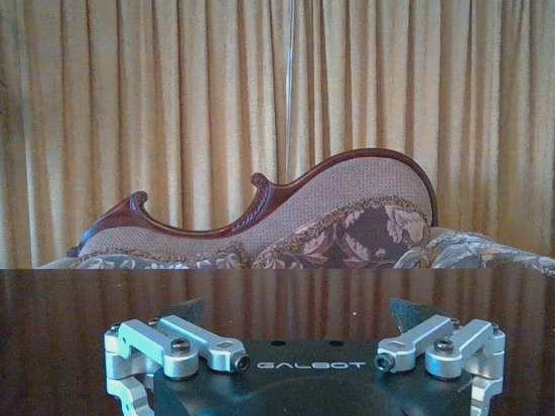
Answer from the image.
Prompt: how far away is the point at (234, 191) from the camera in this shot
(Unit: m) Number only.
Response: 2.36

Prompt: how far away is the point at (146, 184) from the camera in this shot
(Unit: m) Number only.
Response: 2.33

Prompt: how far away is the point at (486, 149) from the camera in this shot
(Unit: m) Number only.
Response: 2.31

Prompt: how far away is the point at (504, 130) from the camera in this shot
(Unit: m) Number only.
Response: 2.30

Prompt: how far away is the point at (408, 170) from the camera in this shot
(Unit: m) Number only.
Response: 1.77

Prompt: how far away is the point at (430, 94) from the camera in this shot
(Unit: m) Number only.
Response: 2.29

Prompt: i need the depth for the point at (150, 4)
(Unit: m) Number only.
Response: 2.28

